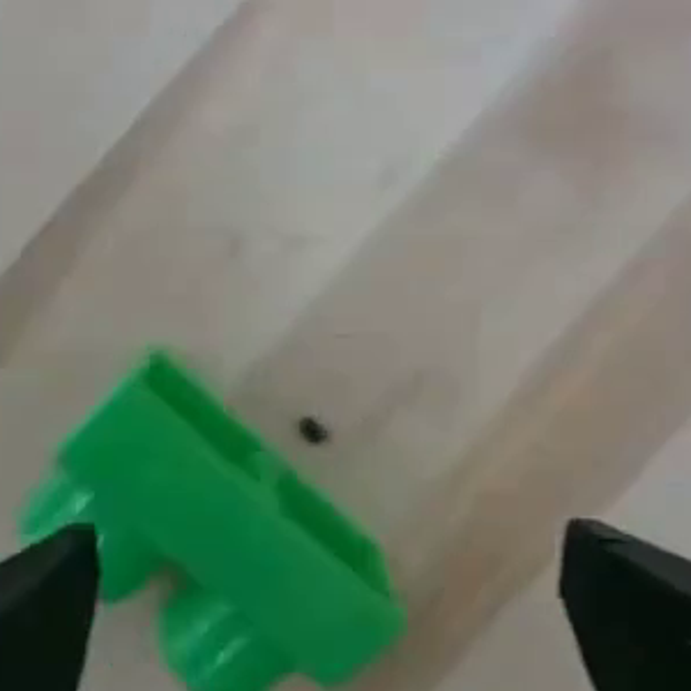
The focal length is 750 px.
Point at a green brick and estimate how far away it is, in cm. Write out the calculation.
Position in the image: (213, 553)
Edges: (78, 428), (349, 678)
Size in pixels = sqrt((349 - 78)**2 + (678 - 428)**2) = 369 px
Real size ~ 5.9 cm
Distance from the camera = focal length * real size / size in pixels = 750 * 5.9 / 369 = 12.0 cm
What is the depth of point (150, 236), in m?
0.134
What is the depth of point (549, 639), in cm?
15.6
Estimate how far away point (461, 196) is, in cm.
13.7
